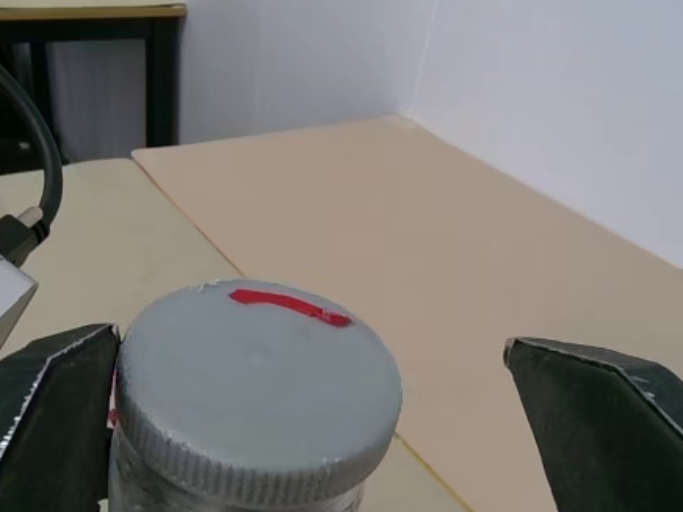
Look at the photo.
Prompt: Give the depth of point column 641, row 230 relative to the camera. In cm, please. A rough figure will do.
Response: 66

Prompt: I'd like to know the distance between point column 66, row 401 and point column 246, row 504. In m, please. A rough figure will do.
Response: 0.03

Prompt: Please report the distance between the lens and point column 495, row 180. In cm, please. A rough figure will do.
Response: 76

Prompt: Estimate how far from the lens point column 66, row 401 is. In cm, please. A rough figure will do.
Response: 7

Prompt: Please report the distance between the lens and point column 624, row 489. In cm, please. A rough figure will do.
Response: 8

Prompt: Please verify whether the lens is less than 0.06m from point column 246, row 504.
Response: No

